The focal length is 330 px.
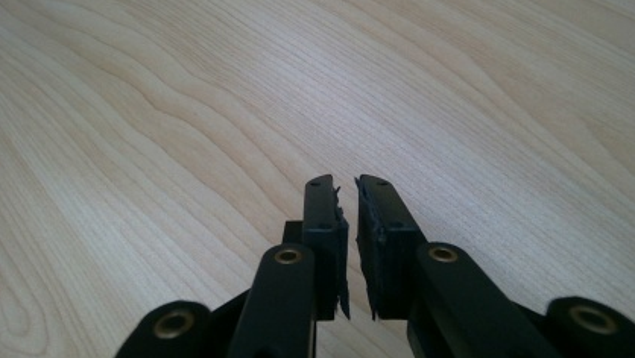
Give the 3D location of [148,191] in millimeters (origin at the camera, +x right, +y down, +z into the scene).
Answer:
(-84, 6, 163)

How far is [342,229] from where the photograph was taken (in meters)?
0.078

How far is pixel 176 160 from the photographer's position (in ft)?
0.548

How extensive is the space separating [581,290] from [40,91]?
0.291m

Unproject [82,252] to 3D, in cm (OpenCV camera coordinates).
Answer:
(-11.1, 3.5, 15.6)

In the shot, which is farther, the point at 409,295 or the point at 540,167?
the point at 540,167

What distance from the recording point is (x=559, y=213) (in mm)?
138

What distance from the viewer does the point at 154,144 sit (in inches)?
6.76

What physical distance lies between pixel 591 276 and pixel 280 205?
13.1 centimetres

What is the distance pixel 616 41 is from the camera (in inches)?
6.39

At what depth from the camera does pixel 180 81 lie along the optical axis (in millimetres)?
184

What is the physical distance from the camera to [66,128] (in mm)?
182

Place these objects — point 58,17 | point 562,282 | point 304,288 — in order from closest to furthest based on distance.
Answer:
point 304,288 → point 562,282 → point 58,17

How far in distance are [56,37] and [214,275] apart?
18.9 cm

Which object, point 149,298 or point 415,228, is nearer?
point 415,228

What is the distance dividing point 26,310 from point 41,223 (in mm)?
40

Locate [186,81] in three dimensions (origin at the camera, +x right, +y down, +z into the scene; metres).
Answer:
(-0.073, -0.055, 0.183)

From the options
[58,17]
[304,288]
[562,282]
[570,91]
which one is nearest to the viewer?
[304,288]

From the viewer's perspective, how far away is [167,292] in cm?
14.5

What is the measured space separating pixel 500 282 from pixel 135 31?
0.238 meters

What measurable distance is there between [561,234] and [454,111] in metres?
0.070

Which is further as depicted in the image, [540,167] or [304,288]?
[540,167]

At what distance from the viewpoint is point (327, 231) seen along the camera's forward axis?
0.074 meters
